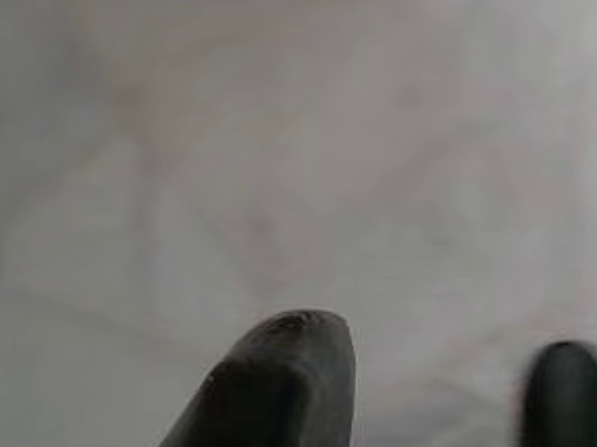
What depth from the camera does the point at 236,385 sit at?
0.245 ft

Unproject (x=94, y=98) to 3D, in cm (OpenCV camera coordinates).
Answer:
(-19.0, -11.7, 86.5)

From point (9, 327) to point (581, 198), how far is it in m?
0.533

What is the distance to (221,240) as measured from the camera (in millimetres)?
788

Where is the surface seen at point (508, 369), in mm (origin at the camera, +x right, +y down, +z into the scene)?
(166, 115, 653)

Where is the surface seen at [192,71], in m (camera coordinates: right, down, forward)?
(-0.096, -0.142, 0.845)

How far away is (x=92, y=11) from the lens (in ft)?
2.907

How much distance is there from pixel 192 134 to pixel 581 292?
389mm

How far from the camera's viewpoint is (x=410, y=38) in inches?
31.15

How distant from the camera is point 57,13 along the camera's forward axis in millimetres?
895

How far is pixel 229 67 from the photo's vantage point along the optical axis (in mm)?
836

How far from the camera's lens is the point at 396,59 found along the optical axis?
2.592ft

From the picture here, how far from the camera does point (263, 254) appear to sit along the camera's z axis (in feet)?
2.517

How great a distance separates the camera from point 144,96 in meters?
0.852
